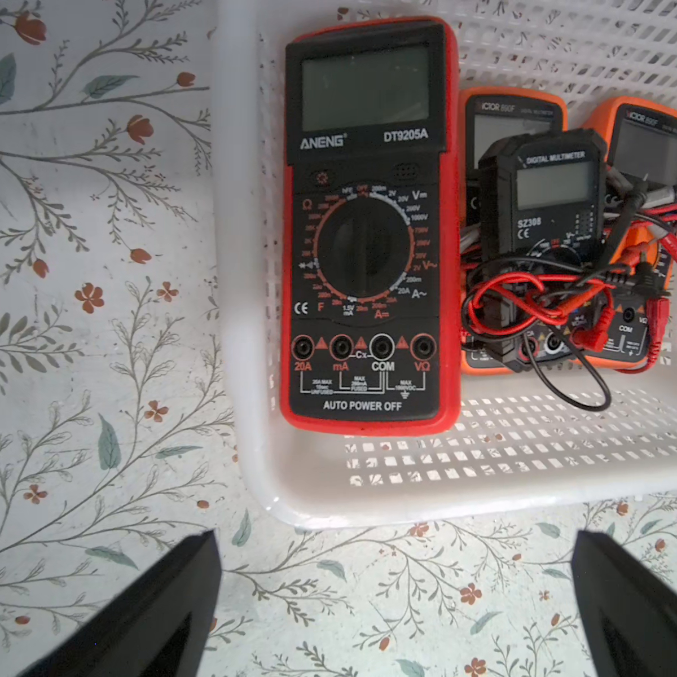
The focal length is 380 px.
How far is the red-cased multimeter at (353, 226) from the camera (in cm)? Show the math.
Actual span ≈ 8.2 cm
Opposite edges: (284, 226), (457, 226)
Span in pixels = 457 − 284 = 173 px
Distance = focal length × actual span / span in pixels = 380 × 8.2 / 173 = 18.0 cm
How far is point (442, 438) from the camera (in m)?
0.238
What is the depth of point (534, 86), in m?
0.250
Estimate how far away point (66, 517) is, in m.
0.250
